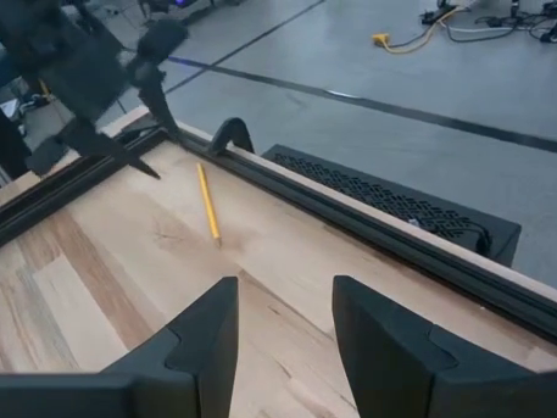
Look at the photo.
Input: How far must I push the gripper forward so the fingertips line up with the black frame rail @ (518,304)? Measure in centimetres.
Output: 15.3
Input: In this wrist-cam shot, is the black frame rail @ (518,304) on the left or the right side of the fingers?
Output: right
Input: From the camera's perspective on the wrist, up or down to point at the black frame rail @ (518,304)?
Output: down
